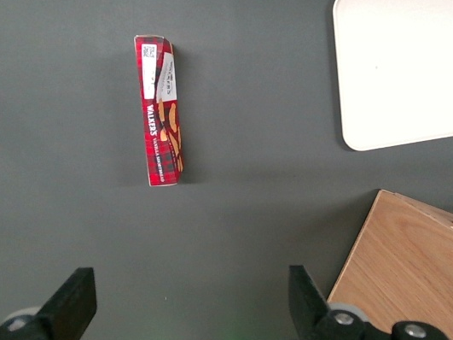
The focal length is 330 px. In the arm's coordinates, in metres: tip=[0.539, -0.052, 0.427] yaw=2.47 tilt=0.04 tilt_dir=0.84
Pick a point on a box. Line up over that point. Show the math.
Box: pixel (153, 49)
Where the gripper would land: (206, 141)
Gap right in the picture ≈ -0.065 m
Gap up in the picture ≈ 0.143 m
Picture right, in the arm's axes = (cos(yaw), sin(yaw)) = (cos(2.47), sin(2.47)) = (-0.783, 0.622)
Picture up, in the arm's axes = (-sin(yaw), cos(yaw)) = (-0.622, -0.783)
Move = gap right × picture right + gap up × picture up = -0.065 × (-0.783, 0.622) + 0.143 × (-0.622, -0.783) = (-0.038, -0.152) m
Goal = tip + move = (0.539, -0.052) + (-0.038, -0.152) = (0.501, -0.204) m
Distance to move = √((-0.038)² + (-0.152)²) = 0.157 m
Already lined up (within 0.02 m)? 0.157 ≥ 0.02, so no
